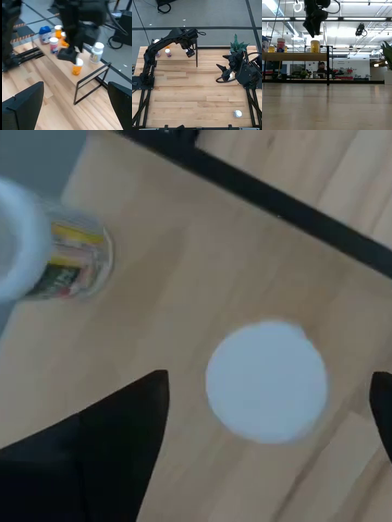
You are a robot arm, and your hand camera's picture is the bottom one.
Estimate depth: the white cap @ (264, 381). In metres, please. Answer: Approx. 0.128 m.
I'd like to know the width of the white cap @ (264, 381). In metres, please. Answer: Approx. 0.045 m.
